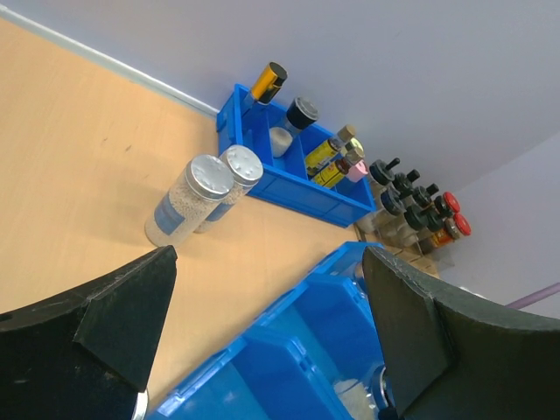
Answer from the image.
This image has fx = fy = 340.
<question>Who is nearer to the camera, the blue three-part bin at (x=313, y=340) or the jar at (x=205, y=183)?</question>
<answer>jar</answer>
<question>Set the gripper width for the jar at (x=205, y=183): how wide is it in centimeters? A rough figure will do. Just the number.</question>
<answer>6</answer>
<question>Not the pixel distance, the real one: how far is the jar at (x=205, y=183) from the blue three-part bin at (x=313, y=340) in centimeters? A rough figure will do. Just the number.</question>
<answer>33</answer>
